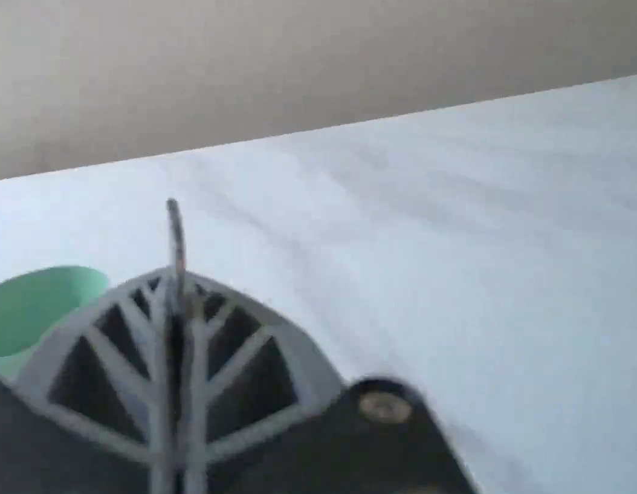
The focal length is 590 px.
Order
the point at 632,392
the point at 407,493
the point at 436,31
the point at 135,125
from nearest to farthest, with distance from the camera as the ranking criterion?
1. the point at 407,493
2. the point at 632,392
3. the point at 436,31
4. the point at 135,125

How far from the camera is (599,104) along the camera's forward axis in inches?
24.90

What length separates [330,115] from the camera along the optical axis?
908 mm

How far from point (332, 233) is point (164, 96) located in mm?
540

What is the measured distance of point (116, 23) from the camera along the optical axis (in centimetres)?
86.0

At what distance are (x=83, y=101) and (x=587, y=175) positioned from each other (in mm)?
765

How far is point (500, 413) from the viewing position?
0.948ft

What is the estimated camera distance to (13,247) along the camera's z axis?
1.915 ft

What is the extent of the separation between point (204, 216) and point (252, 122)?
0.387m

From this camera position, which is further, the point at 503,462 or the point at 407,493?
the point at 503,462

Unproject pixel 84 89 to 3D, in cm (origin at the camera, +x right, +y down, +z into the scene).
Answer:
(-38.2, -25.2, 91.5)

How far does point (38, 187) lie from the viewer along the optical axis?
780 mm

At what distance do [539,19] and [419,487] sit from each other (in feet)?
2.895

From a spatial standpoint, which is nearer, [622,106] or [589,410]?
[589,410]

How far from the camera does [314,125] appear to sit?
91.7 centimetres

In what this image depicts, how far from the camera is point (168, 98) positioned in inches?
35.90

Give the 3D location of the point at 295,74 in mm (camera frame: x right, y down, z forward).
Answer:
(-25, -254, 880)

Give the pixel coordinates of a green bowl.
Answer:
(0, 325)
